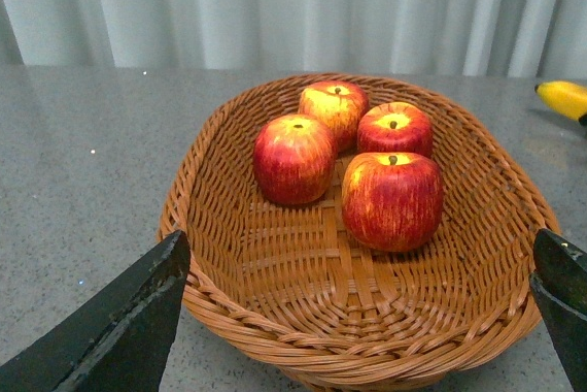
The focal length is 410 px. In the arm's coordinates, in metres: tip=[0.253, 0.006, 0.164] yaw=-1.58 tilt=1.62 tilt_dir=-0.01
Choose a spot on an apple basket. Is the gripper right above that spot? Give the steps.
Apple basket: at (344, 315)
Spot straight below the gripper: below the picture
Offset right in the picture ≈ 0.010 m
Offset up in the picture ≈ 0.094 m
Picture right, in the arm's axes = (cos(yaw), sin(yaw)) = (cos(-1.58), sin(-1.58)) = (-0.009, -1.000)
Picture up, in the arm's axes = (-sin(yaw), cos(yaw)) = (1.000, -0.009)
Move = offset right · picture right + offset up · picture up = 0.010 · (-0.009, -1.000) + 0.094 · (1.000, -0.009) = (0.094, -0.011) m
Goal = tip + move = (0.253, 0.006) + (0.094, -0.011) = (0.347, -0.005) m
Distance to move = √(0.094² + (-0.011)²) = 0.095 m
Lined up (within 0.02 m)? 0.095 ≥ 0.02, so no
